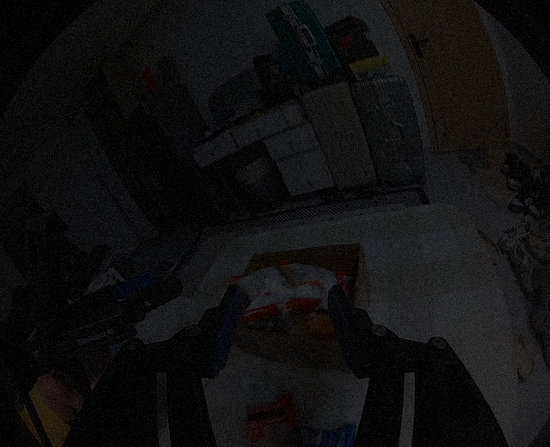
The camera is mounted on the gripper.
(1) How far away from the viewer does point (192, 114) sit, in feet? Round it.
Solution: about 7 ft
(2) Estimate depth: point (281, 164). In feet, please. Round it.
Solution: about 5 ft
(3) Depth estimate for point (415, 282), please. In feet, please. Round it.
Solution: about 1 ft
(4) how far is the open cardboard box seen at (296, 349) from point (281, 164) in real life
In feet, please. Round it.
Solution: about 5 ft
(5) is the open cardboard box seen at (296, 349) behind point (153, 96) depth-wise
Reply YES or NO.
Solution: NO
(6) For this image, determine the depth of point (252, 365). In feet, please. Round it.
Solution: about 1 ft
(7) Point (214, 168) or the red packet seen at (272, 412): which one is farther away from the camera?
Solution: point (214, 168)
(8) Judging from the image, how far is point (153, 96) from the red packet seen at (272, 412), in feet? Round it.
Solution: about 8 ft
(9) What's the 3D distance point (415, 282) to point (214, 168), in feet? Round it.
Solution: about 7 ft
